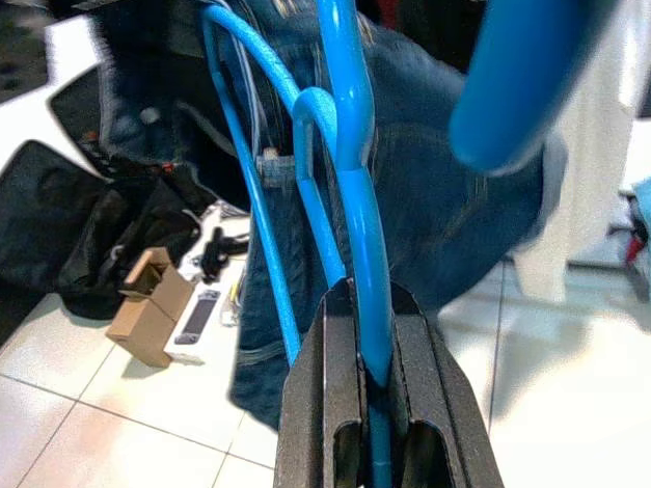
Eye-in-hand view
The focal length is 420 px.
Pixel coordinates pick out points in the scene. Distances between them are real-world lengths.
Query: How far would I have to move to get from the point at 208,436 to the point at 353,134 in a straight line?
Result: Just about 1148 millimeters.
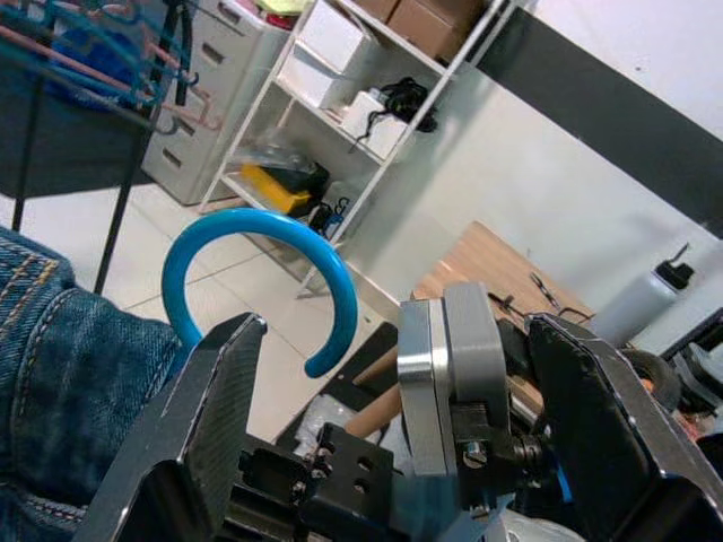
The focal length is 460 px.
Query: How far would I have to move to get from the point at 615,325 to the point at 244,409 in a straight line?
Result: Just about 1005 millimeters.
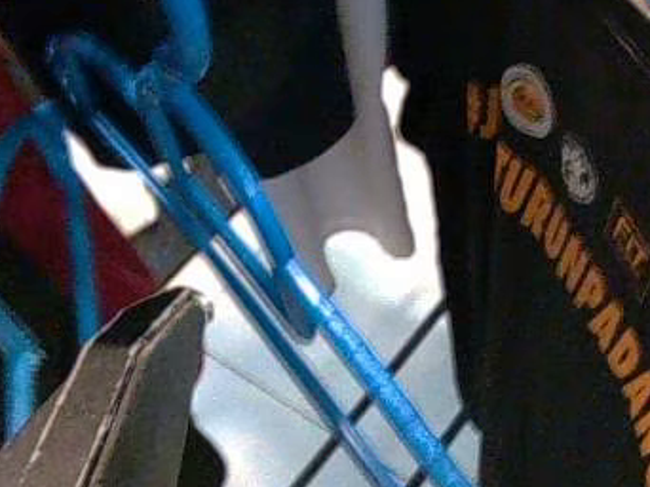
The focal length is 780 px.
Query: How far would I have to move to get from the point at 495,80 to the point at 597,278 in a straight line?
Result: Just about 122 millimeters.
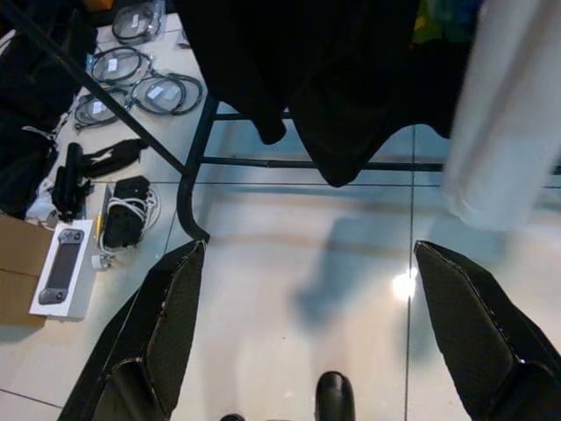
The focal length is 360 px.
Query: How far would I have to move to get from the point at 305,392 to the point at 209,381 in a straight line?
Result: Just about 194 millimeters.
